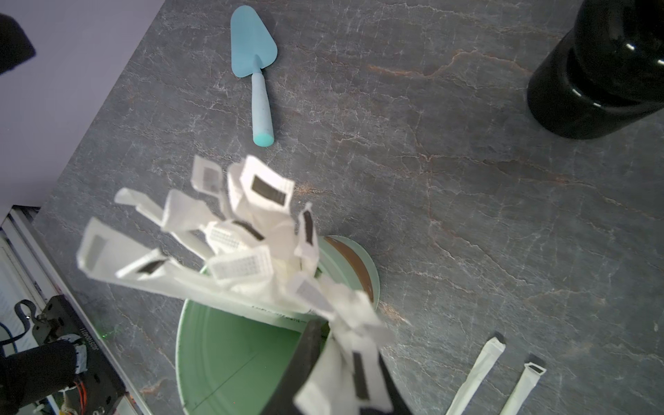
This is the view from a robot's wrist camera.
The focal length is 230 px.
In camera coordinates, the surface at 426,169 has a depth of 26 centimeters.
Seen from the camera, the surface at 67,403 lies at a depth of 32 centimeters.
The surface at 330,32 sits 32 centimeters from the camera.
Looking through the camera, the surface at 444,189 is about 25 centimeters away.
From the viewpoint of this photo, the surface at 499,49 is 26 centimeters away.
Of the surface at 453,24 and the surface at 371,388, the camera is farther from the surface at 453,24.
